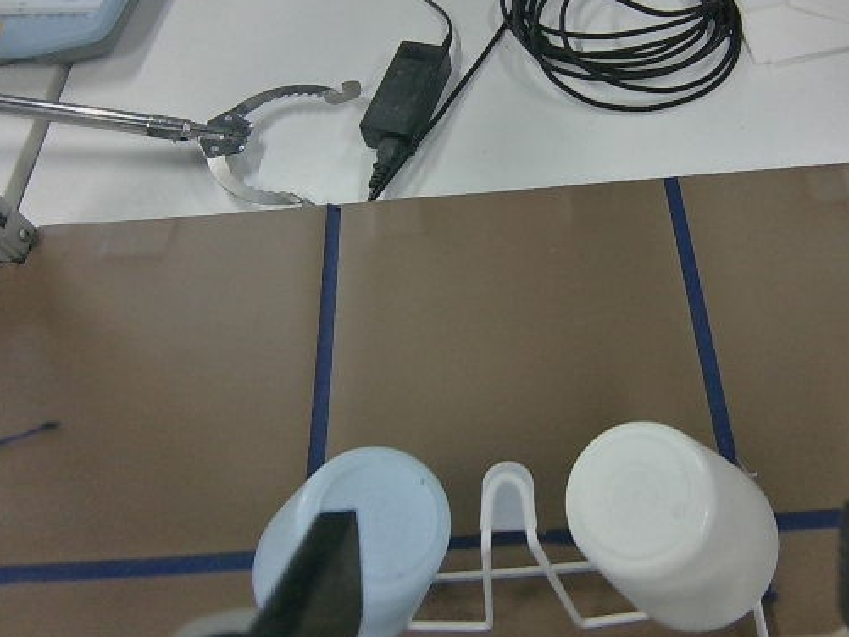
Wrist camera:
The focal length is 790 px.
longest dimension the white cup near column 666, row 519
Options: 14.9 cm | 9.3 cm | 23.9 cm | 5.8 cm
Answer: 9.3 cm
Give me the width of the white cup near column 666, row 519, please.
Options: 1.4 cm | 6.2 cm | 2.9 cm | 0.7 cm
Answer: 6.2 cm
